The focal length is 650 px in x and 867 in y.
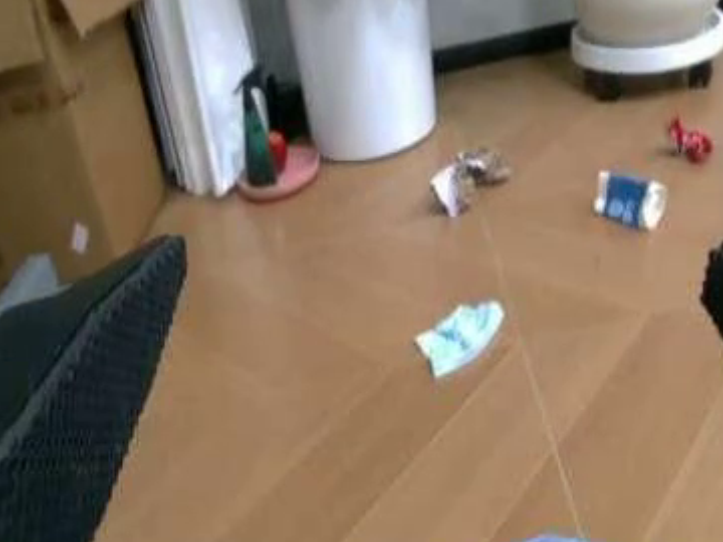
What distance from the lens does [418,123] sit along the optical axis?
65.29 inches

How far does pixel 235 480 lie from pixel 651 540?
1.741ft

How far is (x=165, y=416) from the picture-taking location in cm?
103.8

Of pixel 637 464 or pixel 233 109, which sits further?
pixel 233 109

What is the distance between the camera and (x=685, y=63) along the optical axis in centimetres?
152.5

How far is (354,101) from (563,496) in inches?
39.61

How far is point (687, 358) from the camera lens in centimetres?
89.1

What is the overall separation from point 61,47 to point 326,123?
0.61 metres

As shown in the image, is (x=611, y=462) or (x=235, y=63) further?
(x=235, y=63)

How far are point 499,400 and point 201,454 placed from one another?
0.43 meters

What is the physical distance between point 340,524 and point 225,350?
0.42 m

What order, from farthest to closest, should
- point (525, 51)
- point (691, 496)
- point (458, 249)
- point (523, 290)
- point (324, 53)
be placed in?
1. point (525, 51)
2. point (324, 53)
3. point (458, 249)
4. point (523, 290)
5. point (691, 496)

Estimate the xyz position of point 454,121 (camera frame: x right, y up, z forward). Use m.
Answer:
(0.257, 0.306, 1.742)

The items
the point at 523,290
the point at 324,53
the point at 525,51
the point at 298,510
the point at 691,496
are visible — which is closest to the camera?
the point at 691,496

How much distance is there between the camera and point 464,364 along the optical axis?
0.98 metres

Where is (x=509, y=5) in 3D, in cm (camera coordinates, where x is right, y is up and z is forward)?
(47.1, 63.4, 201.2)

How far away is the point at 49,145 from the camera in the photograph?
134.5cm

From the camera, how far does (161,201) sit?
5.533 ft

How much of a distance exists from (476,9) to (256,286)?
113.2cm

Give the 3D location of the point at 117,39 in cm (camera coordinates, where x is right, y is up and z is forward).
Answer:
(-56.8, 40.8, 152.7)

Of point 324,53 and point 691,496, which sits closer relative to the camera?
point 691,496

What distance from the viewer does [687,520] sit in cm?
70.3

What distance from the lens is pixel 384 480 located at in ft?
2.76
